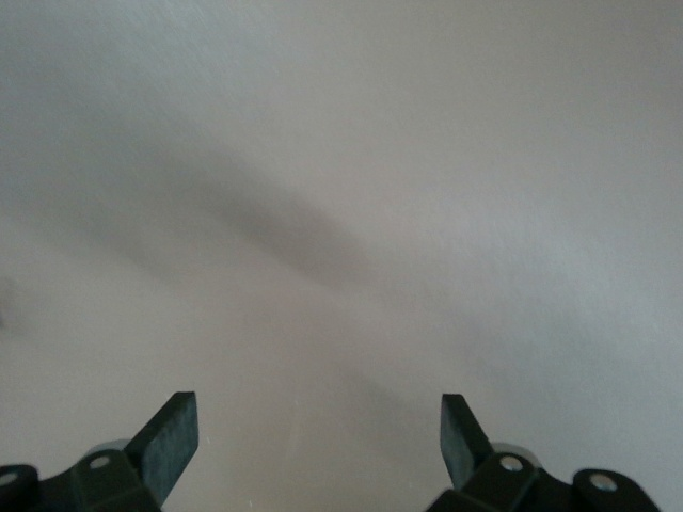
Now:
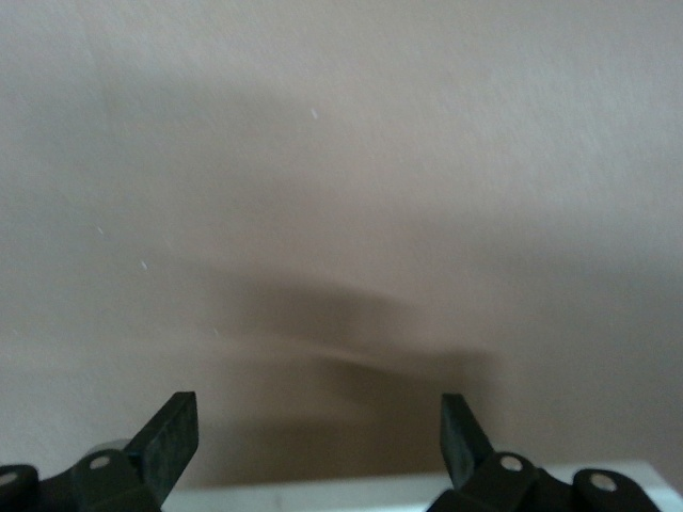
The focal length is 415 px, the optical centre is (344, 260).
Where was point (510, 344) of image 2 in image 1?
out of view
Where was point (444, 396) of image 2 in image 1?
on the gripper
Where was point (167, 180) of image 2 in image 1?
[307, 494]
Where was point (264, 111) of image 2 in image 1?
[381, 477]
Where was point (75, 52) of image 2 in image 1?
[285, 420]
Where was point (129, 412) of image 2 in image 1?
out of view
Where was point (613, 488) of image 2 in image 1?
on the gripper
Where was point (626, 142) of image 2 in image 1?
out of view
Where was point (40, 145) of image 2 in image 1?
[237, 456]
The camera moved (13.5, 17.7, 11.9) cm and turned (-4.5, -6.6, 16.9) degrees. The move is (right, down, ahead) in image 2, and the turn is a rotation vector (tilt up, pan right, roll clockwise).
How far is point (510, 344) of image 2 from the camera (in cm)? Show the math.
Match in image 1: out of view, so can't triangulate
Depth by eye ≈ 20.8 cm
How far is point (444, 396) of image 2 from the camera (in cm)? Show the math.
Match in image 1: it moves with the camera, so can't triangulate
Depth by eye ≈ 14.7 cm
